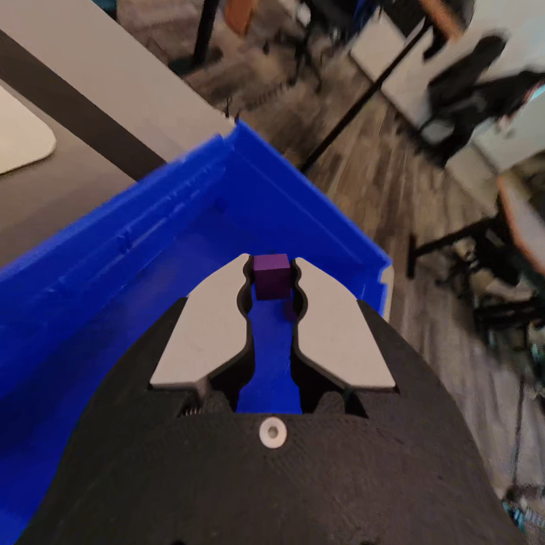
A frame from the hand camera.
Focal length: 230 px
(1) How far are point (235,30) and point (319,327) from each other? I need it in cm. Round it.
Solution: 286 cm
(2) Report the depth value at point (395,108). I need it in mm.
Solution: 3507 mm
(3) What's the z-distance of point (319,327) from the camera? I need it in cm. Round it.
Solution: 8 cm
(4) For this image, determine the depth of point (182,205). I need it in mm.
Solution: 205 mm
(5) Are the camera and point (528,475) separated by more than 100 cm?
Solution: yes
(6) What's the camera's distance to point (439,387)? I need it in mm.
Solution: 63 mm
